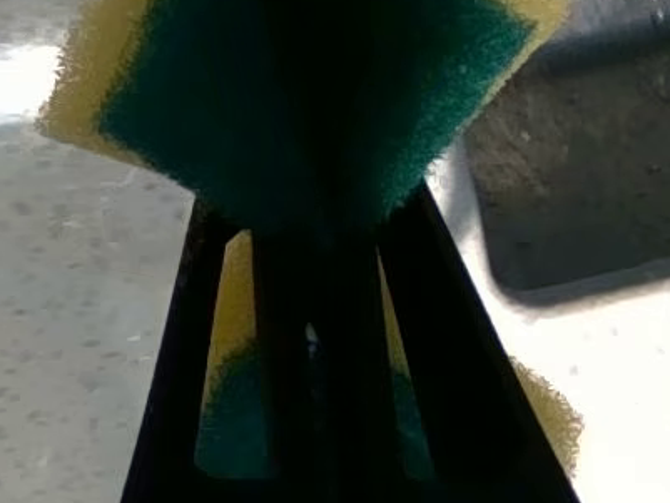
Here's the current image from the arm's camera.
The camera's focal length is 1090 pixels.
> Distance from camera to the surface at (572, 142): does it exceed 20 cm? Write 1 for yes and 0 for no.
1
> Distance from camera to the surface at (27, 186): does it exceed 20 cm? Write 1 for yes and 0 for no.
1
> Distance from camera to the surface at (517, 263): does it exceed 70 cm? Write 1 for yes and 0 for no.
0
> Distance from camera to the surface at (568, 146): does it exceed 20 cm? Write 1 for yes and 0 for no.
1
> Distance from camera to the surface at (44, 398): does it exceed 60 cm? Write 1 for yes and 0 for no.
0
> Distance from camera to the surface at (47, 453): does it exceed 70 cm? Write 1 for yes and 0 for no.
0
